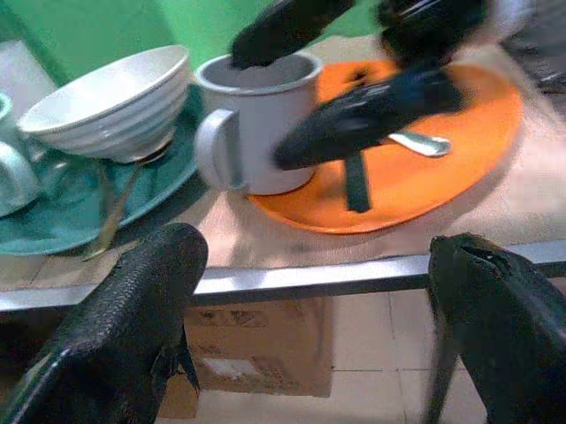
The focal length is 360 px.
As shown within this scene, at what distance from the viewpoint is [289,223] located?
238 mm

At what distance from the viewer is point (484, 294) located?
75 millimetres

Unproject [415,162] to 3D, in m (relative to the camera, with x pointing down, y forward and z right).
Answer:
(-0.038, 0.268, 0.097)

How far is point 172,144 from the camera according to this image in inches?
12.96

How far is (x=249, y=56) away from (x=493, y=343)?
7.24 inches

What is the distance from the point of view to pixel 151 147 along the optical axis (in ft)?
0.995

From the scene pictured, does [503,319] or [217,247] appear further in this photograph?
[217,247]

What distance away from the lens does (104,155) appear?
10.97 inches

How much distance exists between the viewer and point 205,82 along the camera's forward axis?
0.683ft

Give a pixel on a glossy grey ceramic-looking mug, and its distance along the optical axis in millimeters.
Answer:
(256,119), 207 millimeters

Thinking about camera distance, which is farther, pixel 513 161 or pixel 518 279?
pixel 513 161

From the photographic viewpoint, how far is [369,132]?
0.135 m

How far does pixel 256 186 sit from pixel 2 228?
0.654ft

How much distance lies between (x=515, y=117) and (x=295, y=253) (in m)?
0.190

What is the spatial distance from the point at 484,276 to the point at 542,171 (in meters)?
0.219

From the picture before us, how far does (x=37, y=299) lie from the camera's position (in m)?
0.255

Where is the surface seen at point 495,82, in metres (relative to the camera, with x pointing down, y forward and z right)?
(-0.110, 0.295, 0.175)
